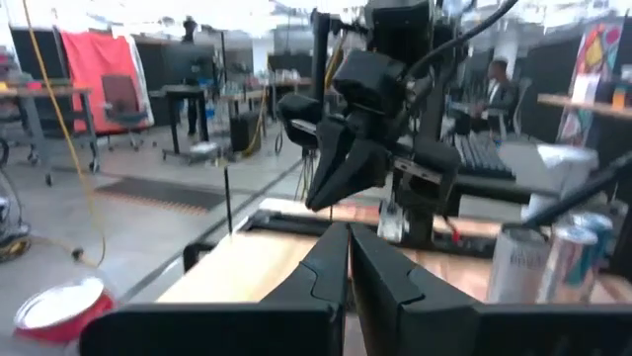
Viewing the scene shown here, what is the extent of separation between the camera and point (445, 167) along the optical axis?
0.852 feet

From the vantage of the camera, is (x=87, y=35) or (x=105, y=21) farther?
(x=105, y=21)

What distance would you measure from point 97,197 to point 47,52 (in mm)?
2258

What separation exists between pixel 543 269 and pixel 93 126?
16.128 ft

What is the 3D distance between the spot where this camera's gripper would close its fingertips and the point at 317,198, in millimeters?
174

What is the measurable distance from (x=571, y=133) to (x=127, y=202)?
4.35 meters

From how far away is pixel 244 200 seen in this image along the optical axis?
315.9cm

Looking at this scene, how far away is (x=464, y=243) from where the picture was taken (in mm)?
652

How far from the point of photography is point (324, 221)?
753 millimetres

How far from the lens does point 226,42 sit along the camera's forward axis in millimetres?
5001

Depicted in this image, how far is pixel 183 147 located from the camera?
15.027ft

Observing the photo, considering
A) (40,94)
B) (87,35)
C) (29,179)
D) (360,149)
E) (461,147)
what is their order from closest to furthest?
(360,149) → (461,147) → (40,94) → (29,179) → (87,35)

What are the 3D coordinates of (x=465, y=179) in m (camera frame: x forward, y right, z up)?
(0.910, 0.420, 0.004)

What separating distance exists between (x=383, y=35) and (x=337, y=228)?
0.25 meters

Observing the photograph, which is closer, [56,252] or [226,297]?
[226,297]

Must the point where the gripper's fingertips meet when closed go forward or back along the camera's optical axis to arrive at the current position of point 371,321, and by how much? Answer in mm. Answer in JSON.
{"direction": "back", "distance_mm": 33}

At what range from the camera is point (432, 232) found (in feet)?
2.17

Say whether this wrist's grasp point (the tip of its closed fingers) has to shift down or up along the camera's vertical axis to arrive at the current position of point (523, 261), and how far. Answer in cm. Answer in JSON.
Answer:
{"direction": "down", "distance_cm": 8.0}

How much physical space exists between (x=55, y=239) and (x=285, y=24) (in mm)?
4243

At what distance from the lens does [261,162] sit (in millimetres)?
4379

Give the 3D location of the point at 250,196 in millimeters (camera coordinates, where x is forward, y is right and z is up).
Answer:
(3237, -692, -154)

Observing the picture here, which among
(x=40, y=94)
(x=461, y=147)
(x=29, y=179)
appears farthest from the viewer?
(x=29, y=179)

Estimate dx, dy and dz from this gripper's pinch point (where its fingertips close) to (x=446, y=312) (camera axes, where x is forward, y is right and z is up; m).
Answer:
(-0.067, 0.007, 0.001)

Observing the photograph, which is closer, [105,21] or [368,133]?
[368,133]

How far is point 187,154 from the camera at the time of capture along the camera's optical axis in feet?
14.26

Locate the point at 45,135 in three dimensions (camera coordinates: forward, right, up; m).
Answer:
(3.655, -3.155, 0.520)
